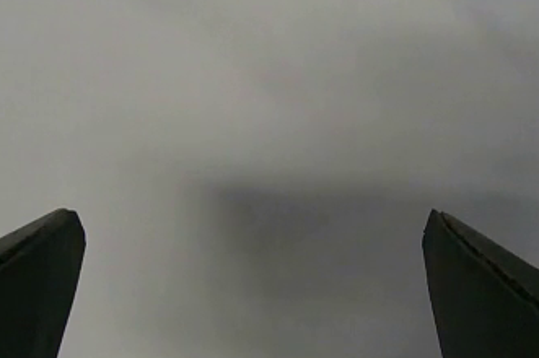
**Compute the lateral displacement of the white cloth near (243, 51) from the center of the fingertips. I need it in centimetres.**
Left 0.5 cm.

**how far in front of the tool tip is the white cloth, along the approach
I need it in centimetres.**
6.9 cm.

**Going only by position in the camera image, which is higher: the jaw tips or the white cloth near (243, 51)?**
The white cloth near (243, 51).

